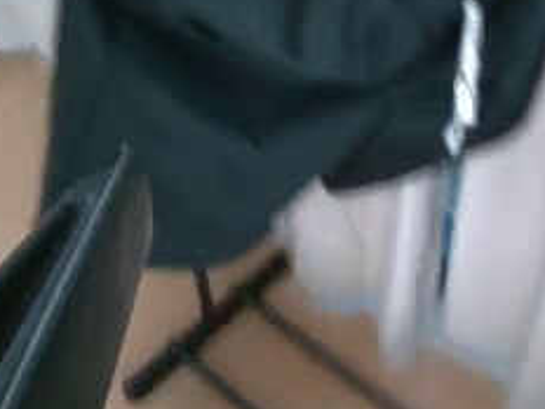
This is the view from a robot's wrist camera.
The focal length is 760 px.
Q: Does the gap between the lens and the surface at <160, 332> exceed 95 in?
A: no
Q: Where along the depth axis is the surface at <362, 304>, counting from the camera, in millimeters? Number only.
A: 1465
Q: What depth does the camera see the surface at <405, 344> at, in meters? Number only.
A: 1.354
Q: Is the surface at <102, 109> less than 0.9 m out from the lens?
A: yes
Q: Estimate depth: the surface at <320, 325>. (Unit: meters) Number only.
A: 1.466
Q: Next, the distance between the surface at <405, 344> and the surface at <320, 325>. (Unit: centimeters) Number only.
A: 18.4
